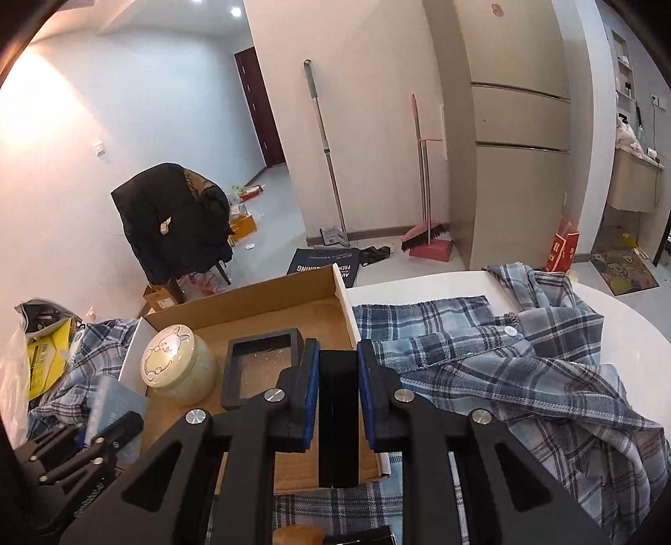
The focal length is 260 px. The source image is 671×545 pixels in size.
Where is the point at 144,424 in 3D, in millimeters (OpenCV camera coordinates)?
(-196, 149, 180)

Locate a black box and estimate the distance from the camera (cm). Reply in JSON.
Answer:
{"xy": [338, 403], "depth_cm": 10.8}

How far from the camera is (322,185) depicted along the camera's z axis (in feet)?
4.863

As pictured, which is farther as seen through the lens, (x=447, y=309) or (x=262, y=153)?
(x=262, y=153)

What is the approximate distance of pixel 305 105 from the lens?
1.174 m

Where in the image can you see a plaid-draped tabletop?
[629,319]

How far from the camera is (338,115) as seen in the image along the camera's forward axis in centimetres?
119.8

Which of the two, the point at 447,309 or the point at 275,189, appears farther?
the point at 275,189

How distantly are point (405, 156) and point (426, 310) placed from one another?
132.5 centimetres

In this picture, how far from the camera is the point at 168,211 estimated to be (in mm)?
1099

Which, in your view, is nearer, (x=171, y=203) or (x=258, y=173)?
(x=171, y=203)

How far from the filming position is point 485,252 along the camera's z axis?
111.9cm

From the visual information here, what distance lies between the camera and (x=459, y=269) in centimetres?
129.6

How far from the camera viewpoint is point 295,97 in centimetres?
114.4

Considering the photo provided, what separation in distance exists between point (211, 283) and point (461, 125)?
67.21 inches

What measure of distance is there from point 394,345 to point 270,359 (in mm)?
108

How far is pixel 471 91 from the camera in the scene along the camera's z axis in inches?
26.51

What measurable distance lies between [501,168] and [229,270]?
178.8 centimetres

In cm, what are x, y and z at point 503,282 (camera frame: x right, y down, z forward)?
(18.4, 0.3, 23.8)
